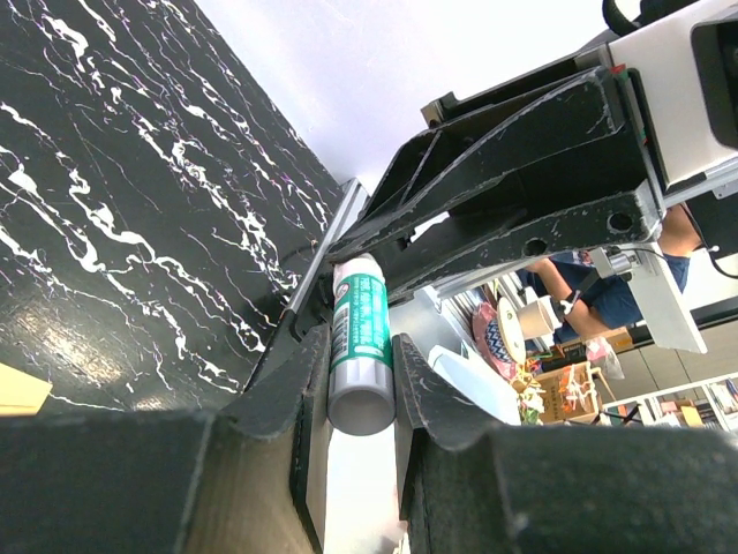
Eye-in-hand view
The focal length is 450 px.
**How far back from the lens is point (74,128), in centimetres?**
40.0 cm

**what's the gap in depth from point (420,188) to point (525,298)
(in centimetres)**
131.5 cm

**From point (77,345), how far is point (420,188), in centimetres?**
28.8 cm

